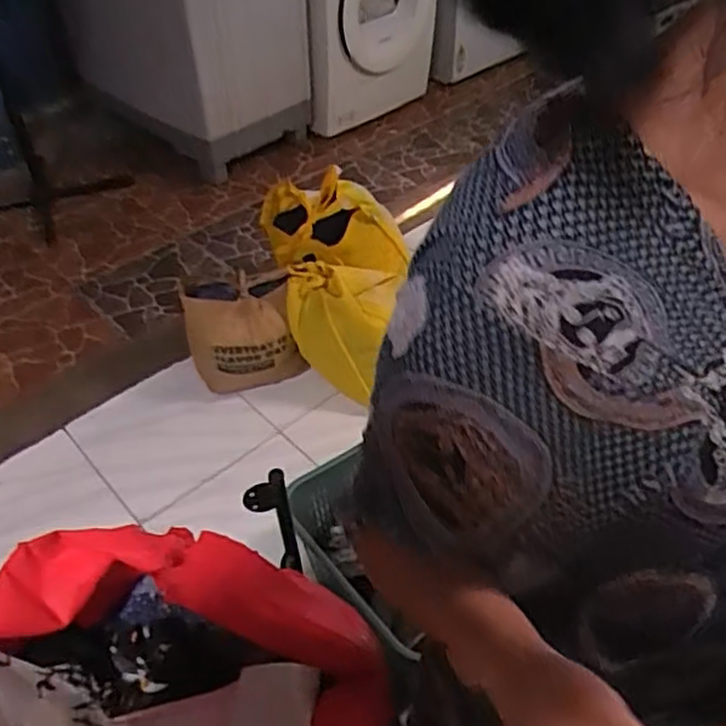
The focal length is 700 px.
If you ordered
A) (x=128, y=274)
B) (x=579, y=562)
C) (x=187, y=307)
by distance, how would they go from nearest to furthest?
(x=579, y=562) < (x=187, y=307) < (x=128, y=274)

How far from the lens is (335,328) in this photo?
182.3 cm

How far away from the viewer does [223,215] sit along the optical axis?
101.62 inches

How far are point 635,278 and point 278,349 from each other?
5.040 ft

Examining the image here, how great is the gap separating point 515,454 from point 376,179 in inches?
101.32

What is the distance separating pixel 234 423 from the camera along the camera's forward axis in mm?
1797

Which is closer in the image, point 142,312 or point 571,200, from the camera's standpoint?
point 571,200

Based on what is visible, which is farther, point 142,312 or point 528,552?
point 142,312

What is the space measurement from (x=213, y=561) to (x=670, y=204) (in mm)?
472

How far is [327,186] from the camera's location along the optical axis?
1.883m

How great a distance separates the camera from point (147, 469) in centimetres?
174.5

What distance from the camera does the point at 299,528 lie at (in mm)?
1269

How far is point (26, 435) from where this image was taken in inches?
76.15

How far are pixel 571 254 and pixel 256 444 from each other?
153.3cm

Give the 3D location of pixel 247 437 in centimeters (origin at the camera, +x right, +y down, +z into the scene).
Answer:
(-29.6, 19.1, 178.0)

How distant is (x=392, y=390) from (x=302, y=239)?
1.565 m

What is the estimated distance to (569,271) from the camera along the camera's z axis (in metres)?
0.286

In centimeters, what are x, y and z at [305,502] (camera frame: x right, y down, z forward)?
(-10.7, 25.8, 129.4)

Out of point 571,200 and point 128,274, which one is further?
point 128,274

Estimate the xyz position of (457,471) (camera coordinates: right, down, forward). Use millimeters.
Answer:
(49, 57, 364)

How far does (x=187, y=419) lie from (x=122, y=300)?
701mm

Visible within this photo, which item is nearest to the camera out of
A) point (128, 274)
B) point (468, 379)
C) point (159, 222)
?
point (468, 379)

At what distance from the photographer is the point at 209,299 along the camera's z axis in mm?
1792
